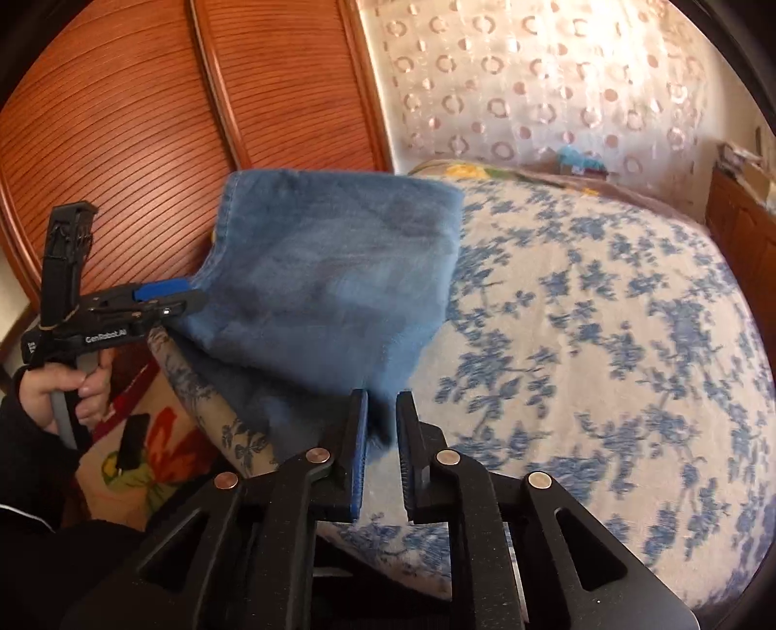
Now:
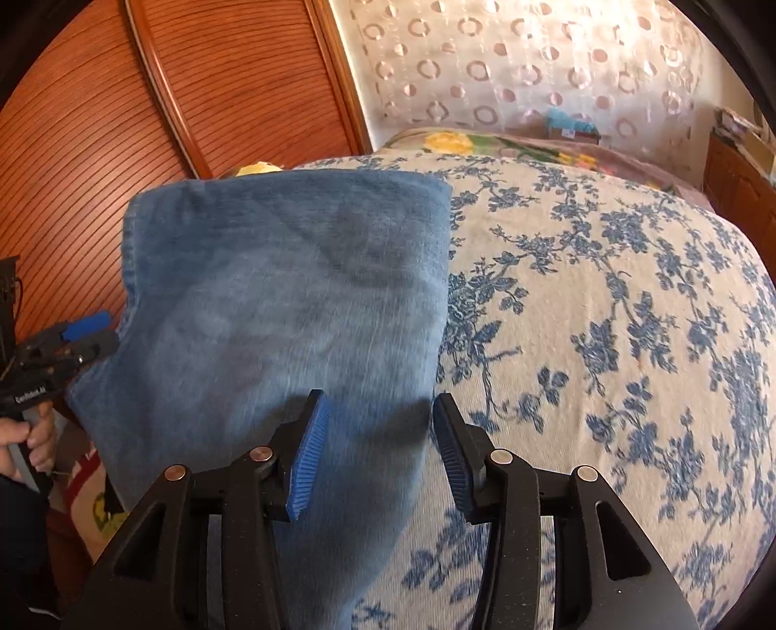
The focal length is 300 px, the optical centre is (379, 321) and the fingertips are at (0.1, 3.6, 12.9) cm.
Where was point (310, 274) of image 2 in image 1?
[376, 231]
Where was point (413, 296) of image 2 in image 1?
[439, 241]
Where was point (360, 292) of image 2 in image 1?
[408, 239]
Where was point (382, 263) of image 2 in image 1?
[422, 225]
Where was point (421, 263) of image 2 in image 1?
[445, 226]
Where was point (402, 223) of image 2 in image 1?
[434, 207]
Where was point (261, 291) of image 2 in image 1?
[340, 240]
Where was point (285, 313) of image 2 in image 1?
[361, 249]
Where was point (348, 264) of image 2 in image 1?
[401, 225]
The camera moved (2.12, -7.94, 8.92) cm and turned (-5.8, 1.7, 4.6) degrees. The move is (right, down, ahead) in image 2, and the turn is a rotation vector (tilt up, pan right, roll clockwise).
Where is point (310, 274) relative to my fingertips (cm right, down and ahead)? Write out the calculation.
In image 1: (376, 231)
Lens distortion: small
Without the rotation = (376, 231) rotated by (5.8, -1.7, -4.6) degrees = (358, 198)
Shift in y = 198 − 274 = -76 px
Pixels from centre = 198 − 321 = -123 px
Depth = (focal length × move down − pixels from centre × move ahead) / shift = (300 × (-7.94) − (-123) × 8.92) / (-76) = (-2382 − (-1097.16)) / (-76) = -1284.84 / (-76) = 16.9 cm
Right of the camera = (x − centre x) × depth / focal length = (310 − 379) × 16.9 / 300 = -3.9 cm
Down from the camera = (y − centre y) × depth / focal length = (274 − 321) × 16.9 / 300 = -2.6 cm
Offset = (right, down, depth) − fingertips = (-3.9, -2.6, 16.9) − (0.1, 3.6, 12.9) = (-4.0, -6.2, 4.0) cm
Would closing now pinch that exact spot? no
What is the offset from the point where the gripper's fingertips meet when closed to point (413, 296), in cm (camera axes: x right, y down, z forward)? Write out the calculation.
In image 1: (439, 241)
Lens distortion: small
Without the rotation = (439, 241) rotated by (5.8, -1.7, -4.6) degrees = (424, 204)
Shift in y = 204 − 296 = -92 px
Pixels from centre = 204 − 321 = -117 px
Depth = (focal length × move down − pixels from centre × move ahead) / shift = (300 × (-7.94) − (-117) × 8.92) / (-92) = (-2382 − (-1043.64)) / (-92) = -1338.36 / (-92) = 14.5 cm
Right of the camera = (x − centre x) × depth / focal length = (413 − 379) × 14.5 / 300 = 1.6 cm
Down from the camera = (y − centre y) × depth / focal length = (296 − 321) × 14.5 / 300 = -1.2 cm
Offset = (right, down, depth) − fingertips = (1.6, -1.2, 14.5) − (0.1, 3.6, 12.9) = (1.5, -4.8, 1.6) cm
Would closing now pinch that exact spot? no
